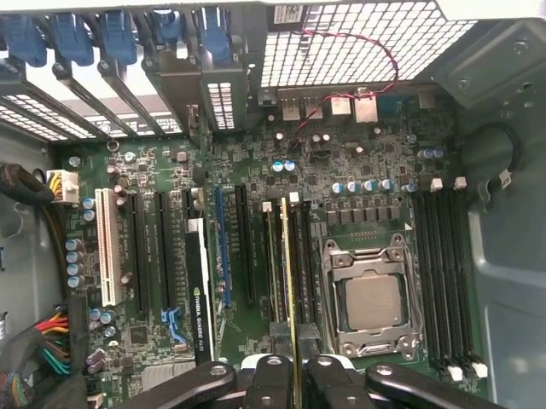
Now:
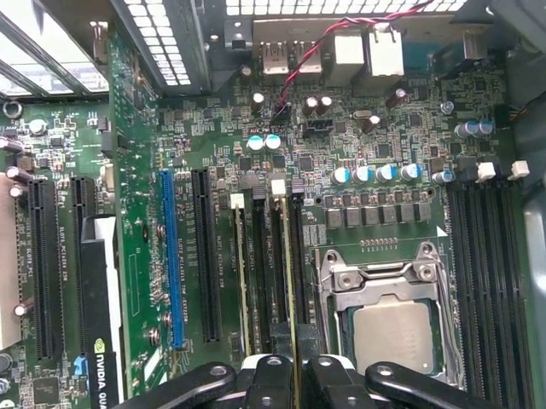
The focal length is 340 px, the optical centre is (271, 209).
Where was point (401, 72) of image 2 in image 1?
[376, 120]
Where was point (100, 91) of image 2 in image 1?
[172, 132]
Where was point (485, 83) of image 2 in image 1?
[439, 120]
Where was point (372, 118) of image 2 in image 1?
[357, 149]
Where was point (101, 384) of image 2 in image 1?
[198, 314]
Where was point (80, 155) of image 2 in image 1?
[158, 176]
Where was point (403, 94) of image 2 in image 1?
[379, 131]
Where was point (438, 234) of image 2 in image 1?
[406, 228]
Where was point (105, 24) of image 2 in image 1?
[196, 105]
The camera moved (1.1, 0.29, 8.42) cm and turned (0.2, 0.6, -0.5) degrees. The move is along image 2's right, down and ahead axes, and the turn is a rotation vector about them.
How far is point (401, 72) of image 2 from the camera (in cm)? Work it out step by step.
Match in image 1: (376, 120)
Lens distortion: small
Corrected for the turn = (376, 120) rotated by (-0.2, -0.6, 0.5) degrees = (373, 122)
Parallax in y = 122 − 72 = 50 px
Pixels from centre = 122 − 209 = -87 px
Depth = (focal length × move down − pixels from centre × move ahead) ÷ parallax = (340 × 0.29 − (-87) × 8.42) ÷ 50 = (98.6 − (-732.54)) ÷ 50 = 831.14 ÷ 50 = 16.6 cm
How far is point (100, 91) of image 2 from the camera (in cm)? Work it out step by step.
Match in image 1: (172, 132)
Lens distortion: small
Corrected for the turn = (172, 132) rotated by (-0.2, -0.6, 0.5) degrees = (169, 132)
Parallax in x = 169 − 100 = 69 px
Pixels from centre = 169 − 271 = -102 px
Depth = (focal length × move right − pixels from centre × move ahead) ÷ parallax = (340 × 1.1 − (-102) × 8.42) ÷ 69 = (374 − (-858.84)) ÷ 69 = 1232.84 ÷ 69 = 17.9 cm
